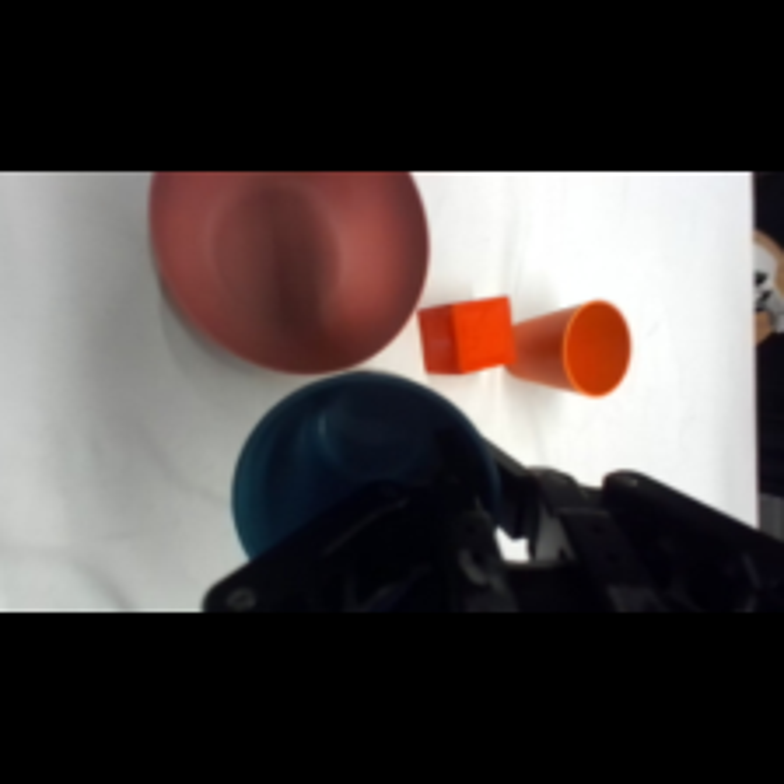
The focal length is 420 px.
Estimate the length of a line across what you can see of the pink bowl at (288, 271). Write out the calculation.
Physical size ≈ 17.4 cm
Edges: (162, 273), (425, 273)
Size in pixels = 425 − 162 = 263 px
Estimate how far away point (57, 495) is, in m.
0.28
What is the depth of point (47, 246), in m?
0.26
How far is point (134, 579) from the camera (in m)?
0.30
